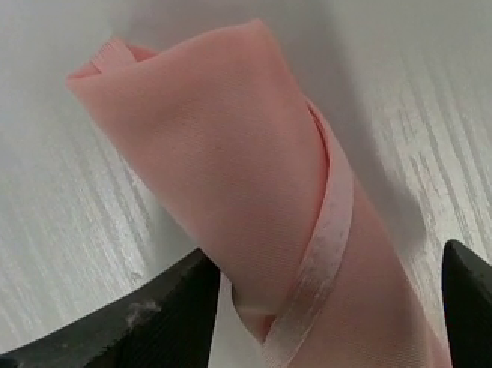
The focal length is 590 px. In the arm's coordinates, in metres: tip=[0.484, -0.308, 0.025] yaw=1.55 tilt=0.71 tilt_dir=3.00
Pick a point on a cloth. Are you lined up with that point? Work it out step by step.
Cloth: pixel (211, 117)
Where the gripper would land if lowered vertically: (325, 247)
Gap right in the picture ≈ -0.024 m
Gap up in the picture ≈ 0.035 m
Picture right, in the arm's axes = (cos(yaw), sin(yaw)) = (cos(1.55), sin(1.55)) = (0.021, 1.000)
Picture up, in the arm's axes = (-sin(yaw), cos(yaw)) = (-1.000, 0.021)
Move = gap right · picture right + gap up · picture up = -0.024 · (0.021, 1.000) + 0.035 · (-1.000, 0.021) = (-0.036, -0.023) m
New position = tip + move = (0.484, -0.308) + (-0.036, -0.023) = (0.448, -0.331) m
Distance to move = √((-0.036)² + (-0.023)²) = 0.043 m
Lined up (within 0.02 m)? 0.043 ≥ 0.02, so no
